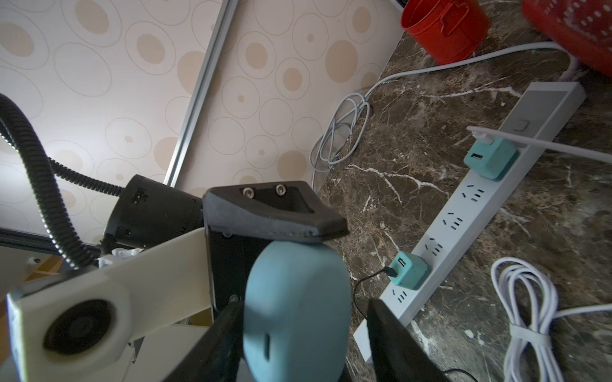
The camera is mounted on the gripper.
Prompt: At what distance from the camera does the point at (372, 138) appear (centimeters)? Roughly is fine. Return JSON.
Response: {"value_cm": 56}

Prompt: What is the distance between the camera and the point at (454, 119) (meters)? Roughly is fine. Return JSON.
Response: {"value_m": 0.37}

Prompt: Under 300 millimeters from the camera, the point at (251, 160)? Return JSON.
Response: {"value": false}

